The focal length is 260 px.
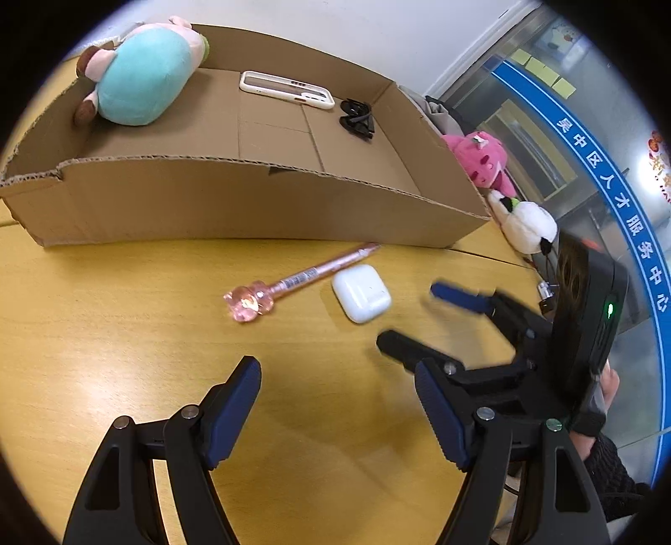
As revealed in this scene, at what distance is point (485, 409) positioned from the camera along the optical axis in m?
0.071

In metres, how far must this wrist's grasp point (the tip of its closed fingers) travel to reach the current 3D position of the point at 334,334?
0.053

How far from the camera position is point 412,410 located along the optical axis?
18.7 cm

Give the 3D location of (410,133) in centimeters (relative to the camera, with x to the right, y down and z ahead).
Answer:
(11.4, -24.5, 34.0)

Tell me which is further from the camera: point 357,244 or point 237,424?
point 357,244

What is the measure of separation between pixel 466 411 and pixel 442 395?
1.3 centimetres

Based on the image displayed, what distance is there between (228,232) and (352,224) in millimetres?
92

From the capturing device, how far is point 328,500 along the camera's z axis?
0.125 metres

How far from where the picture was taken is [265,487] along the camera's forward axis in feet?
0.372

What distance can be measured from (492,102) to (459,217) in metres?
0.904

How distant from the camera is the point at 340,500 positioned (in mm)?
129

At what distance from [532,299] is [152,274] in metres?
0.648

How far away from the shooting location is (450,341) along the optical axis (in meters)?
0.245

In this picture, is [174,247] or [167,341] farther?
[174,247]

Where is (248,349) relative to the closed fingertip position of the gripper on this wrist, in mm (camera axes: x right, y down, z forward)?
(-55, 3, 17)

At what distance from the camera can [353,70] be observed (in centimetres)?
31.8

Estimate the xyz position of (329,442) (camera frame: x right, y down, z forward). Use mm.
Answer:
(-6, 101, 145)

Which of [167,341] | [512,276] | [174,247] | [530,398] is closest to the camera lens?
[530,398]

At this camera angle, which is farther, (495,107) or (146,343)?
(495,107)

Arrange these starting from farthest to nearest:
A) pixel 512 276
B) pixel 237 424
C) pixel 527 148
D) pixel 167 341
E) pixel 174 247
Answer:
pixel 527 148, pixel 512 276, pixel 174 247, pixel 167 341, pixel 237 424

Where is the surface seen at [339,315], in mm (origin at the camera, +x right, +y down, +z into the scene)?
(1, 20, 192)

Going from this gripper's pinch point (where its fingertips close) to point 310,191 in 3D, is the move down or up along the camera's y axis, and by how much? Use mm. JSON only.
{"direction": "up", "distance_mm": 89}

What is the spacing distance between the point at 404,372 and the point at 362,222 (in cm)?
12.5

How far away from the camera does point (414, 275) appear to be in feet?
0.845

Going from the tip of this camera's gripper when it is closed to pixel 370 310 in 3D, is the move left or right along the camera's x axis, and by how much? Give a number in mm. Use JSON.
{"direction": "right", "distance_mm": 24}

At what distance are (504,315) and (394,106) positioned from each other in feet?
1.272

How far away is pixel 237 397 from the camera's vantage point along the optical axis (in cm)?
8.5
